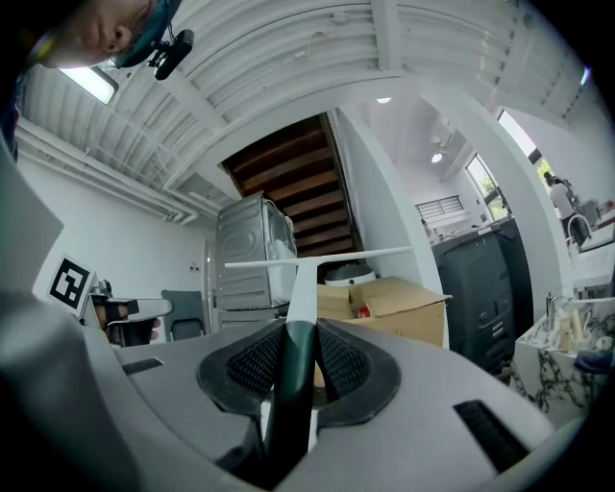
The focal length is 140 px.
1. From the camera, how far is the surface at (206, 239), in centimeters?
Its depth is about 237.9 cm.
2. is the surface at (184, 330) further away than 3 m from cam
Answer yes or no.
no
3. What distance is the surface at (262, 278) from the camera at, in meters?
About 0.869 m.
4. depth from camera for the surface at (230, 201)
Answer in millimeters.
2291 mm from the camera.
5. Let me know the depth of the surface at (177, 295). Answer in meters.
The surface at (177, 295) sits about 1.523 m away.
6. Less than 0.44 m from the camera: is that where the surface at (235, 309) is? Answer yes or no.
no
